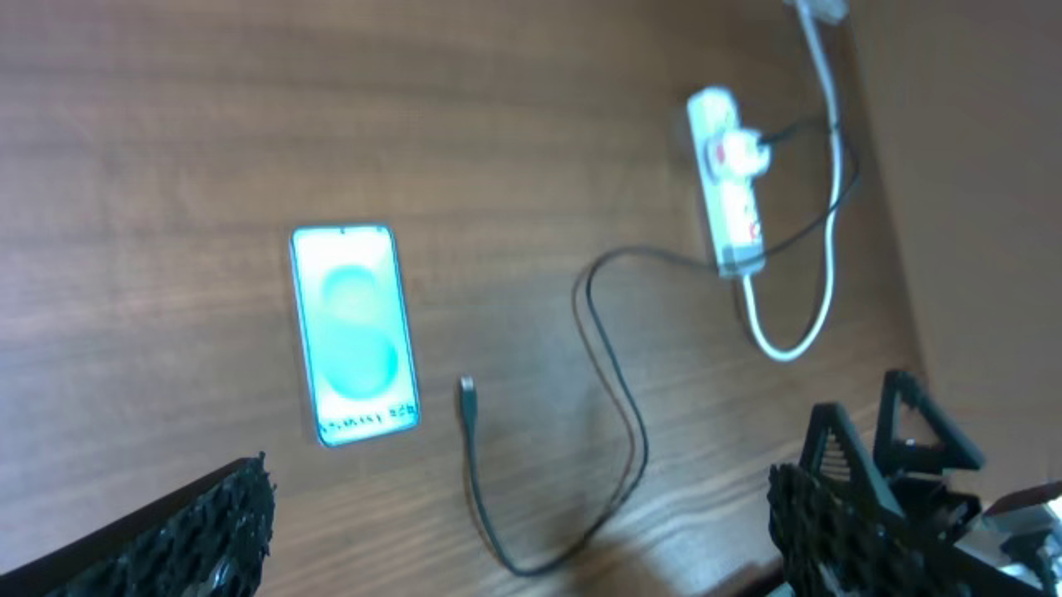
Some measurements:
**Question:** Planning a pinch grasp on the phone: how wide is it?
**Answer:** The span of the phone from edge to edge is 0.070 meters.

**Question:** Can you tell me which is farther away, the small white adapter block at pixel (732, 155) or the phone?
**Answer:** Checking the small white adapter block at pixel (732, 155) against the phone, the farther from the camera turns out to be the small white adapter block.

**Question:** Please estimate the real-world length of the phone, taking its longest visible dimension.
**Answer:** The longest measurement of the phone is around 0.148 meters.

